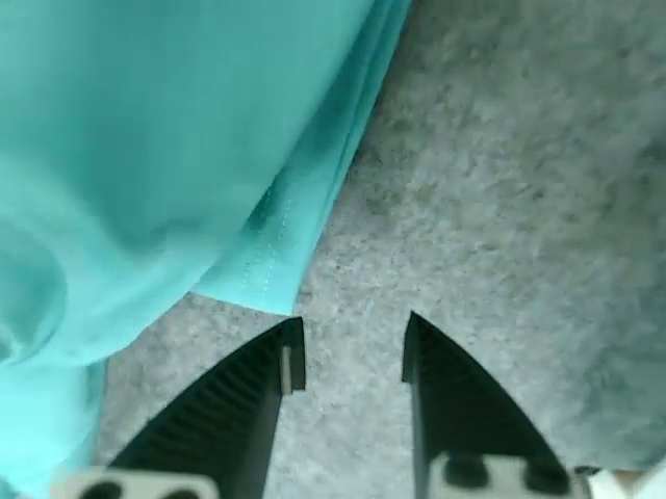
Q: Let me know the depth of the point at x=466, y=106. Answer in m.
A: 0.134
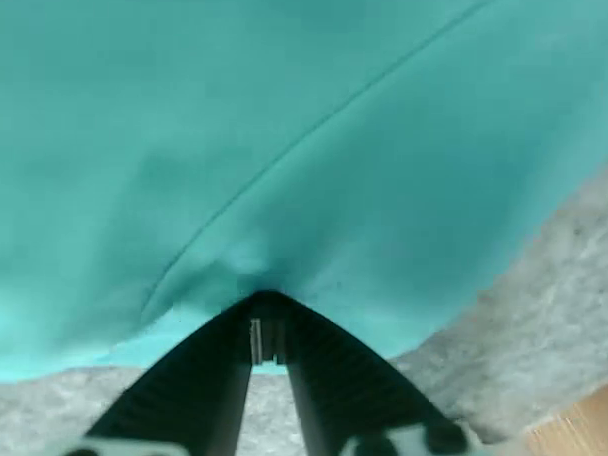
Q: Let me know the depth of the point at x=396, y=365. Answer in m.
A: 0.167
